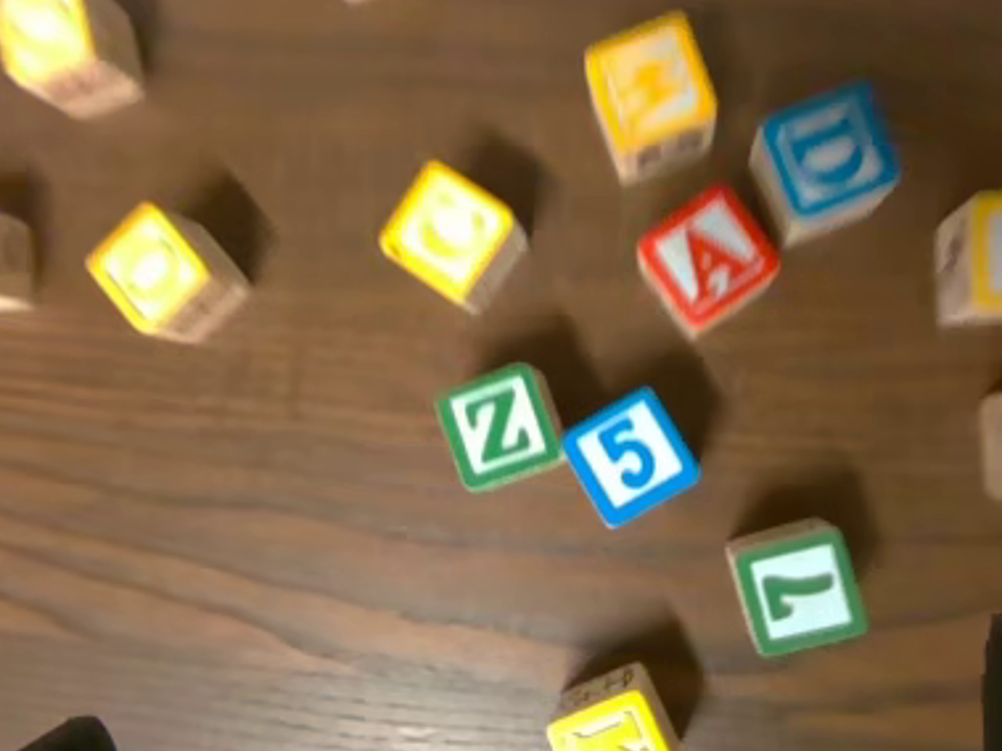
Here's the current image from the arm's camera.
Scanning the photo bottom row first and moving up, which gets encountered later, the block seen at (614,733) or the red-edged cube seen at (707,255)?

The red-edged cube

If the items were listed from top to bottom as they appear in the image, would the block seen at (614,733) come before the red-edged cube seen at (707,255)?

No

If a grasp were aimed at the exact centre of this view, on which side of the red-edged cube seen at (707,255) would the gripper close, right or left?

Left

